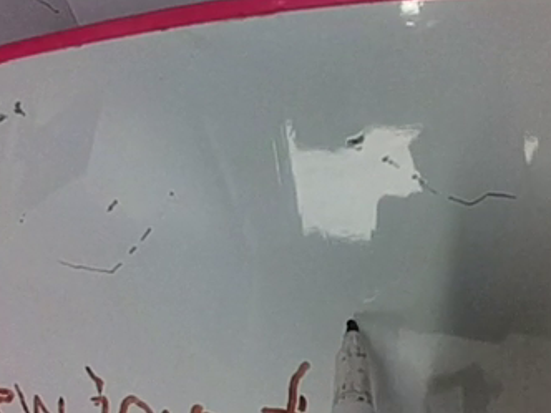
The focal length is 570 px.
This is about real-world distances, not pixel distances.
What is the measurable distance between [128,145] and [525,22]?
0.369 feet

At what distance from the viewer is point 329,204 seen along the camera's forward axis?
0.146m

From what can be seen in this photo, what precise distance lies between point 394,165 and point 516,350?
5.9cm

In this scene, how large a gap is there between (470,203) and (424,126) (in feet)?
0.072

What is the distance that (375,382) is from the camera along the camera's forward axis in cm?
15.2

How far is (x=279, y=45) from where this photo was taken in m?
0.142

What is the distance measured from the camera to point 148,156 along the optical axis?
16.1cm

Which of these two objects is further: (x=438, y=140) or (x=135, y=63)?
(x=135, y=63)

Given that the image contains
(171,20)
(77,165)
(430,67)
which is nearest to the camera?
(430,67)

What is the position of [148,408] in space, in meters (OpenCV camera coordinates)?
(-0.044, 0.068, 0.182)

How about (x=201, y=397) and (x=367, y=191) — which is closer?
(x=367, y=191)

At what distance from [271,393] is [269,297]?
3.1 cm

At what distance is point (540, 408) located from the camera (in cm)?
13.8

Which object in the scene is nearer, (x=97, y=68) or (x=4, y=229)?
(x=97, y=68)

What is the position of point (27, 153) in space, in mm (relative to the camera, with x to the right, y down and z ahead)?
(-82, -17, 177)

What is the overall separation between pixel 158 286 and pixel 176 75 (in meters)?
0.062

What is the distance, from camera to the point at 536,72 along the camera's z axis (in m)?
0.122

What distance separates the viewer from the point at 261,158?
15.0 centimetres

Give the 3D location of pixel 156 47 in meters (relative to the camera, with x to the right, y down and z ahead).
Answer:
(-0.034, -0.044, 0.153)

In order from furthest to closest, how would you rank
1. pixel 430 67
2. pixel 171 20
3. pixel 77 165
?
pixel 77 165 → pixel 171 20 → pixel 430 67

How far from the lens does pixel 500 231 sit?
0.133m

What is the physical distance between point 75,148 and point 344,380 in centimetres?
10.6

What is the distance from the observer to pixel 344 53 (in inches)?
5.38
